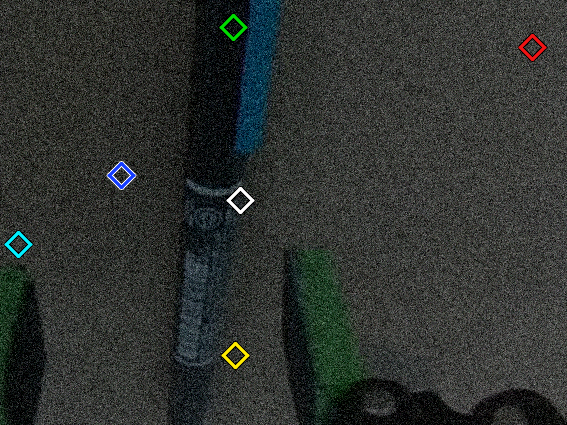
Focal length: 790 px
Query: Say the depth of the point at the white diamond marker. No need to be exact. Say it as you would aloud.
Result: Fifteen centimetres.
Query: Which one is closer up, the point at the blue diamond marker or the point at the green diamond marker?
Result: The point at the green diamond marker.
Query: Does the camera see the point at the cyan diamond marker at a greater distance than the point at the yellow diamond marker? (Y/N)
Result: N.
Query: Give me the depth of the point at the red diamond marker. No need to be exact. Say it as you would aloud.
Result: Fourteen centimetres.
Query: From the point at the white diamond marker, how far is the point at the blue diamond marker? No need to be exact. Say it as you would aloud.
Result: Two centimetres.
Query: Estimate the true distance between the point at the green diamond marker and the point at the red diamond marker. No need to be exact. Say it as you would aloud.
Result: Six centimetres.
